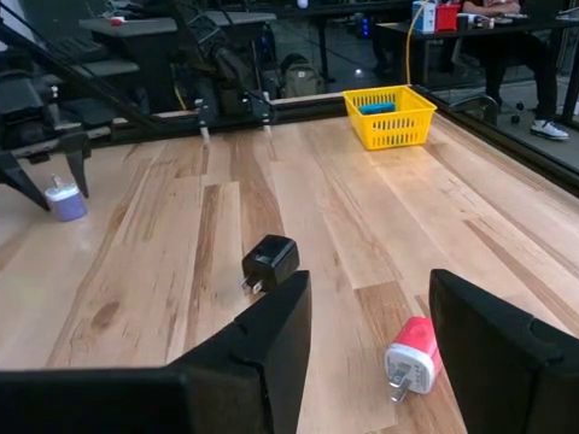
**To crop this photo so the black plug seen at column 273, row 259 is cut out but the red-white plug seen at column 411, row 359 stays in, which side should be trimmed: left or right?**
left

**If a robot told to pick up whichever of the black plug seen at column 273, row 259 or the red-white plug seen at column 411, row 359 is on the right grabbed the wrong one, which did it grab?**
the black plug

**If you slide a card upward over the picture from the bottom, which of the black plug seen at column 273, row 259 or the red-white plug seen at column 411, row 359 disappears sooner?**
the red-white plug

